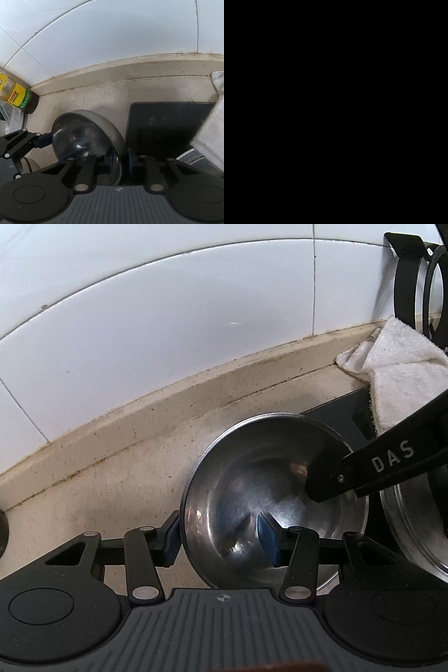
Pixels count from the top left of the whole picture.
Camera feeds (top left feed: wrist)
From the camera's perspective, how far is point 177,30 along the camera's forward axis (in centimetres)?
14.1

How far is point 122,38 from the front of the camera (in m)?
0.182

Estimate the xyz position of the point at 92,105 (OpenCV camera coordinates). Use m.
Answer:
(-0.041, -0.013, 0.261)

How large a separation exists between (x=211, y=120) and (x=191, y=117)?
34mm

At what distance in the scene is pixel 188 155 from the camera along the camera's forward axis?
0.140 meters

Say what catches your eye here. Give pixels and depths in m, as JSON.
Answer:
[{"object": "yellow-labelled bottle", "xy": [9, 90], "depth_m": 0.274}, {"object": "bowl", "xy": [83, 131], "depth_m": 0.170}]

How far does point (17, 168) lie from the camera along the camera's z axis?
0.352 feet

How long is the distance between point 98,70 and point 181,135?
18.9cm

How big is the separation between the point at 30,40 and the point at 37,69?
102 millimetres

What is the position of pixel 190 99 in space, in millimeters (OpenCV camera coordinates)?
(127, -22, 180)

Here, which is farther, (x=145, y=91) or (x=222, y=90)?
(x=145, y=91)

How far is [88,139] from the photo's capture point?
17.2 cm

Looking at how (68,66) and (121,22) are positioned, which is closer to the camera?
(121,22)

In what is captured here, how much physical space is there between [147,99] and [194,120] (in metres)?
0.086

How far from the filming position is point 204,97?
0.560 ft

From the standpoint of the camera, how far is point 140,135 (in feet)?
0.615

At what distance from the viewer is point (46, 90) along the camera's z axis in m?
0.347

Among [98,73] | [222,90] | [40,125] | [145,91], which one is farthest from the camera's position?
[40,125]
